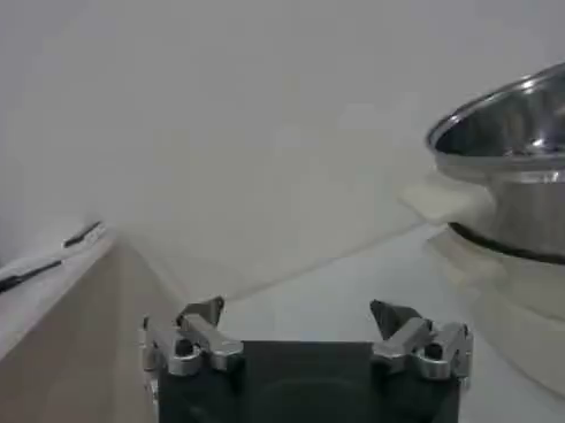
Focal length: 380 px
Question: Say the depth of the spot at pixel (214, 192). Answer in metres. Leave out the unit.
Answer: 0.647

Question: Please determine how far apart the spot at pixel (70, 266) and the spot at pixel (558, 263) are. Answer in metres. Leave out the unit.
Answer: 0.555

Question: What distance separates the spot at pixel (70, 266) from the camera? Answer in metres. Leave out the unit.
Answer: 0.527

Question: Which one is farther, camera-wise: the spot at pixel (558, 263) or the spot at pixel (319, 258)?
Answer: spot at pixel (319, 258)

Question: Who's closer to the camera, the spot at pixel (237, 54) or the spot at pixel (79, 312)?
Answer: spot at pixel (237, 54)

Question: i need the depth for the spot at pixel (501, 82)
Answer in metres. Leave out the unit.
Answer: 0.615

